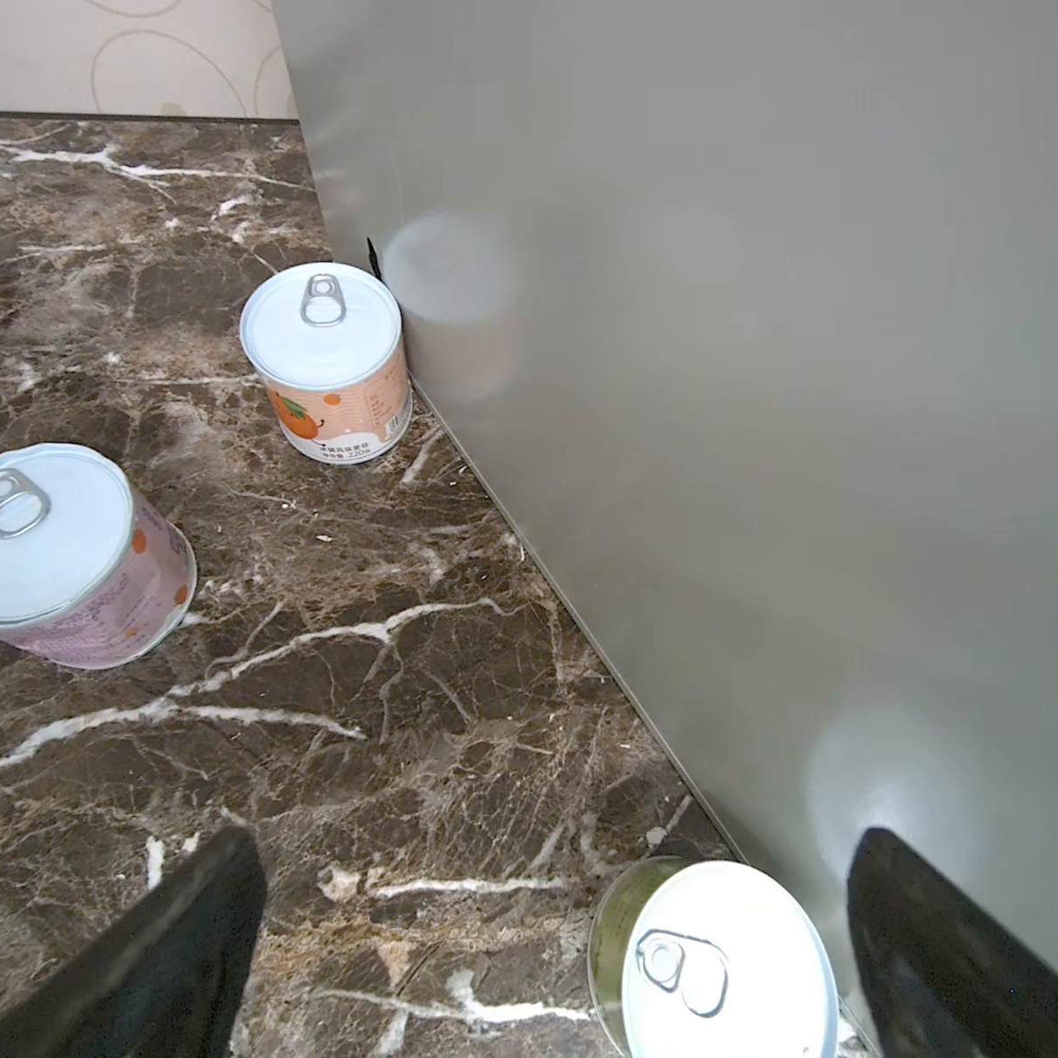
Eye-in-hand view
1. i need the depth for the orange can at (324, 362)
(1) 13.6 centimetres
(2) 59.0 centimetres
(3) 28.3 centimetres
3
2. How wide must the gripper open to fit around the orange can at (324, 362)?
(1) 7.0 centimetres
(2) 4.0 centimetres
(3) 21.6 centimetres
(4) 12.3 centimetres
1
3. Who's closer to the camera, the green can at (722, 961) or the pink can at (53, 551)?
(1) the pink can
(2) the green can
2
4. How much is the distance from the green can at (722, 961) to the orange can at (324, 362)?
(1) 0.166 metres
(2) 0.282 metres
2
